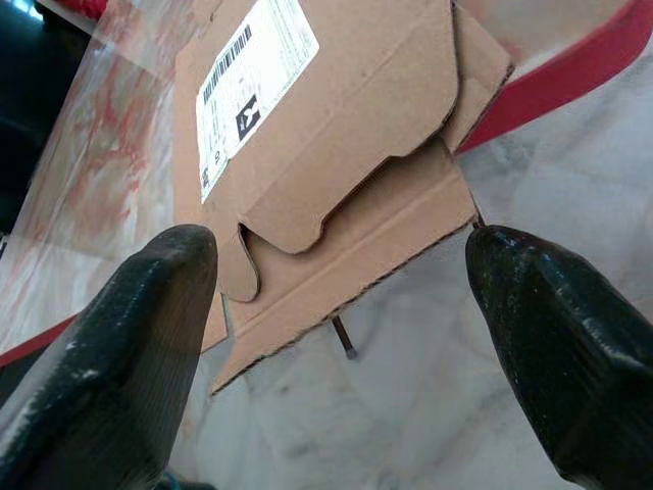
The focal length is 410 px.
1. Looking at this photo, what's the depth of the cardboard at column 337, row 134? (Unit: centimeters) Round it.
13 cm, roughly.
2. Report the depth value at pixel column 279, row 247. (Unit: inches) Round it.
Around 6 in.
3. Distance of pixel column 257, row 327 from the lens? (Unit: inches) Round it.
Estimated at 6 in.
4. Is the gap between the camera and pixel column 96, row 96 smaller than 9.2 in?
No.
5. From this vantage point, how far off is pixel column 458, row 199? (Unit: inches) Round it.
Approximately 4 in.
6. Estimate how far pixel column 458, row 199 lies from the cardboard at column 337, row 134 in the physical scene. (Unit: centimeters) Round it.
About 5 cm.
